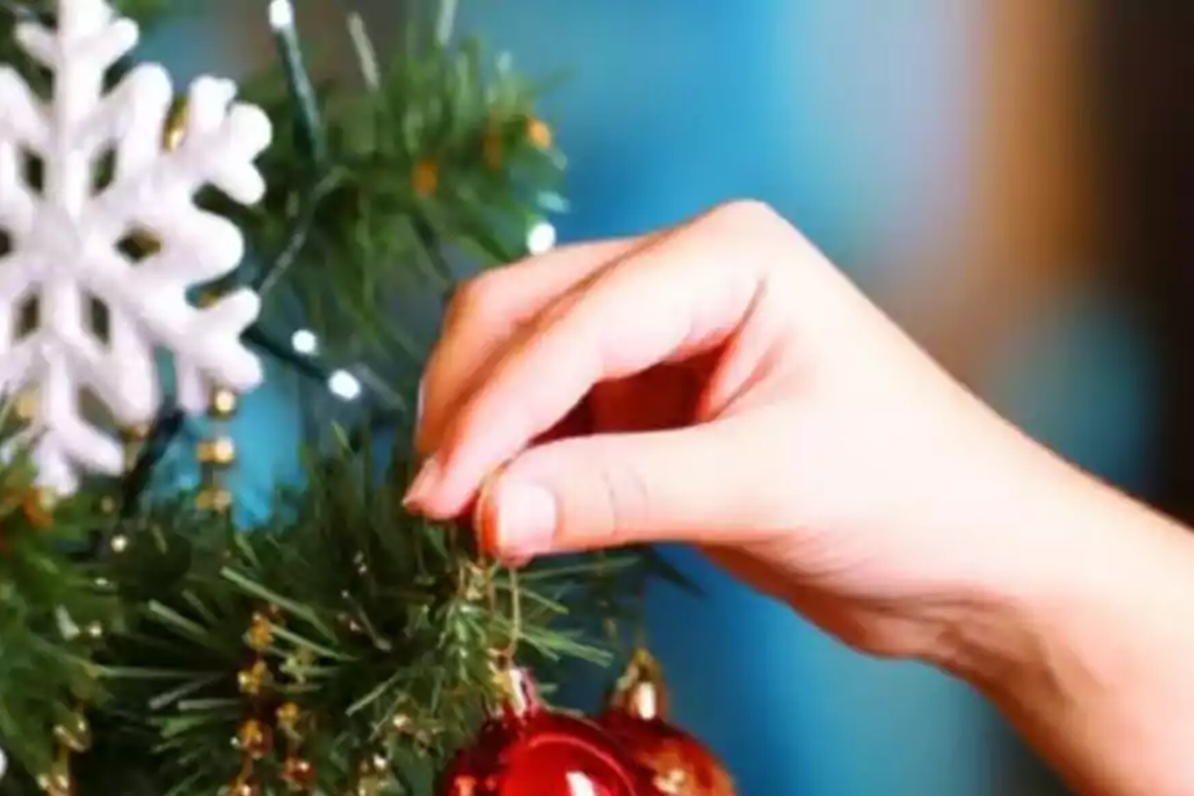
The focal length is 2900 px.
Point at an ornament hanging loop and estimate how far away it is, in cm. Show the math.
Pixel: (516, 619)
Edges: (486, 479), (519, 717)
Apparent size = √((519 - 486)² + (717 - 479)²) = 240 px
Real size ≈ 3.9 cm
Distance = focal length × real size / apparent size = 2900 × 3.9 / 240 = 47.1 cm
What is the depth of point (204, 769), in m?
0.503
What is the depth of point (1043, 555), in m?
0.516
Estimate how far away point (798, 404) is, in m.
0.477
